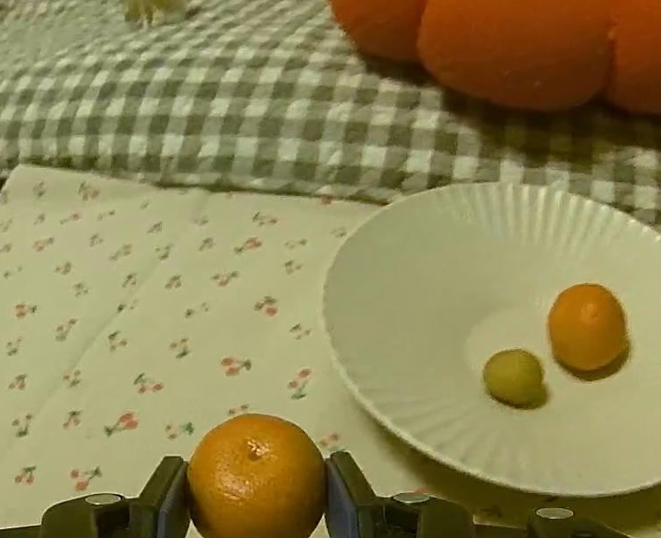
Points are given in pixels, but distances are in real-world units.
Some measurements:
The direct distance between the point at (570,314) and the point at (125,2) works out to 0.57 m.
The point at (586,156) sits 0.42 m from the camera.
The point at (127,191) is farther from the camera than the point at (570,314) by 0.19 m.
Of the point at (510,41) and the point at (125,2), the more remote from the camera is the point at (125,2).
The range from the camera to the point at (132,156) is 0.50 m.
The point at (441,106) is at a depth of 0.46 m.
The distance of the point at (132,156) from the point at (510,41) is about 0.30 m.
